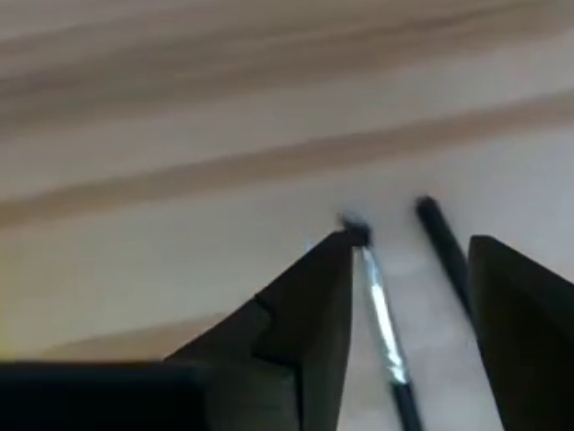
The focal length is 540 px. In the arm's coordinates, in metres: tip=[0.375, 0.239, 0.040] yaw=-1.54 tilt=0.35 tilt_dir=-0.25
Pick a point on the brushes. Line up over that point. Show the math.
Brushes: at (386, 318)
Spot straight below the gripper: (380, 223)
Offset right in the picture ≈ 0.001 m
Offset up in the picture ≈ -0.028 m
Picture right, in the arm's axes = (cos(yaw), sin(yaw)) = (cos(-1.54), sin(-1.54)) = (0.031, -1.000)
Picture up, in the arm's axes = (-sin(yaw), cos(yaw)) = (1.000, 0.031)
Move = offset right × picture right + offset up × picture up = 0.001 × (0.031, -1.000) + (-0.028) × (1.000, 0.031) = (-0.028, -0.002) m
Target = tip + move = (0.375, 0.239) + (-0.028, -0.002) = (0.347, 0.237) m
Length of the move = √((-0.028)² + (-0.002)²) = 0.028 m
Lined up to begin with (within 0.02 m)? 0.028 ≥ 0.02, so no
